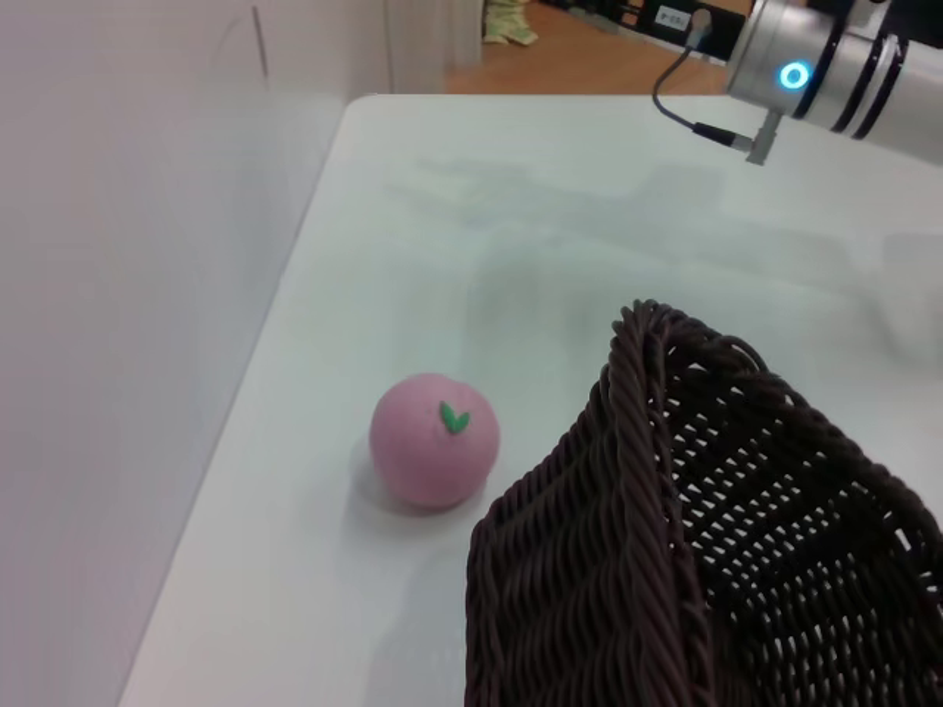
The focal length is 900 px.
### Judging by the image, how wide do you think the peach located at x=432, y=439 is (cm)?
roughly 6.2cm

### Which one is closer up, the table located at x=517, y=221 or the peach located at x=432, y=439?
The peach sits closer.

